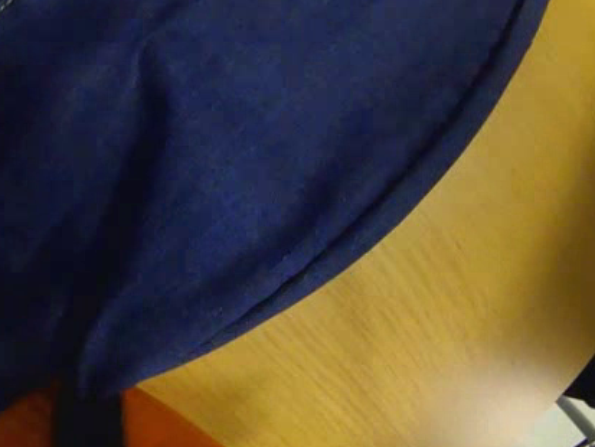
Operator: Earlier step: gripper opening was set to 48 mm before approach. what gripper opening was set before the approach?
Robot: 48 mm
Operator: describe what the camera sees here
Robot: A dark blue piece of fabric with a hemmed edge lies on a light wood surface, with something orange and black at the bottom left.
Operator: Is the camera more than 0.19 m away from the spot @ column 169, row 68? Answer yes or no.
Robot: No.
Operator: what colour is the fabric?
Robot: Dark navy blue
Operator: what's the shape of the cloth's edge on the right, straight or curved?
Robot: Curved, bowing outward
